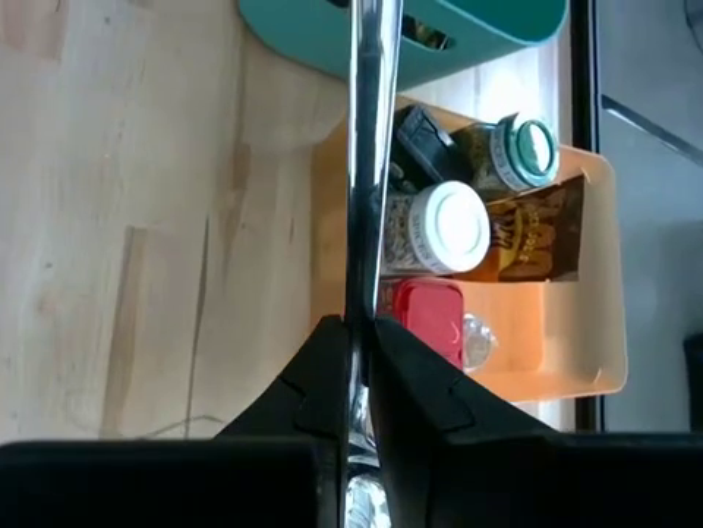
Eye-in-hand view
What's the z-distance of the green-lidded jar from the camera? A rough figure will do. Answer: 10 inches
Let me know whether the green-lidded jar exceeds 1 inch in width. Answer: yes
